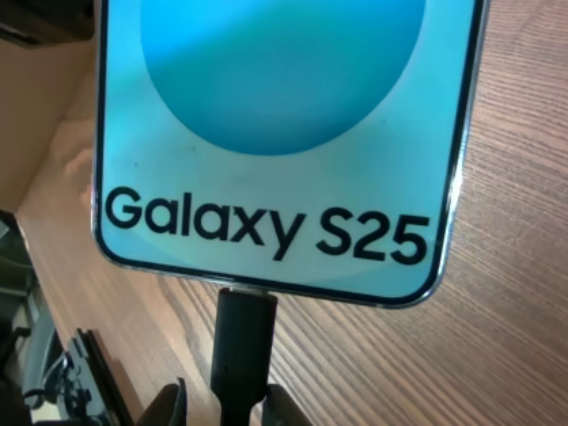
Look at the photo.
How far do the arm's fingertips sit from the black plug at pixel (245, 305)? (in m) 0.02 m.
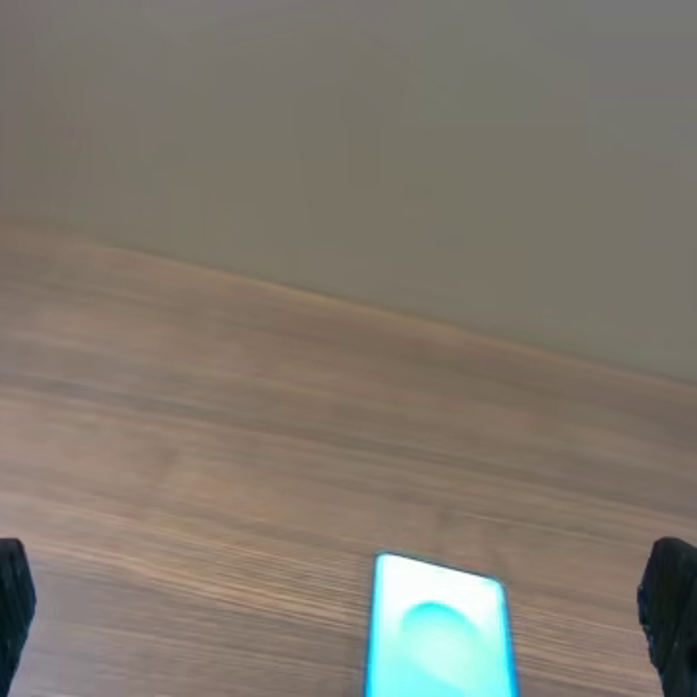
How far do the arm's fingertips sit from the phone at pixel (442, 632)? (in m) 0.24 m.
